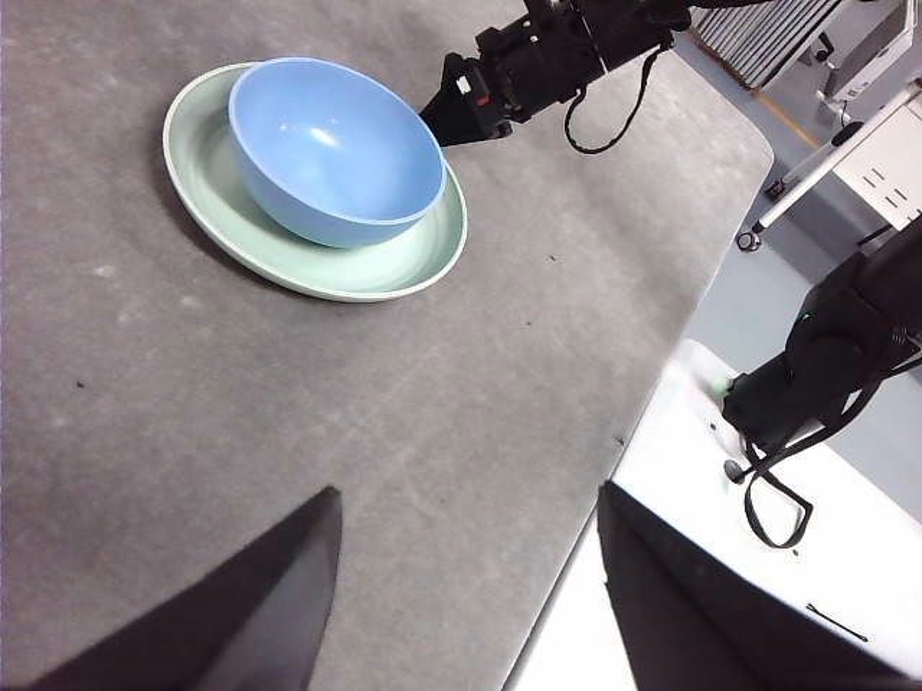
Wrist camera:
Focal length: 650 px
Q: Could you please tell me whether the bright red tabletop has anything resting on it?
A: The tabletop is actually grey, not bright red, and it does have dishes resting on it.
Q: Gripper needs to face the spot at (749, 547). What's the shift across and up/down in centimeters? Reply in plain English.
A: Lining the jaws up with the spot at (749, 547) requires a translation of 19.7 centimetres right and 22.8 centimetres down.
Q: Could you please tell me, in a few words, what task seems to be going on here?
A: Handling a bowl on a plate
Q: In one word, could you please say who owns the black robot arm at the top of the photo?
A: Unknown
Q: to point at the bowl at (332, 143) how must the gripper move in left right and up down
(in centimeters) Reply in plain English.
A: Aiming the tool tip at the bowl at (332, 143) without moving forward requires 10.1 centimetres left and 4.3 centimetres up.
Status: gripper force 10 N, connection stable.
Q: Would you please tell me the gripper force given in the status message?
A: The gripper force is 10 N.
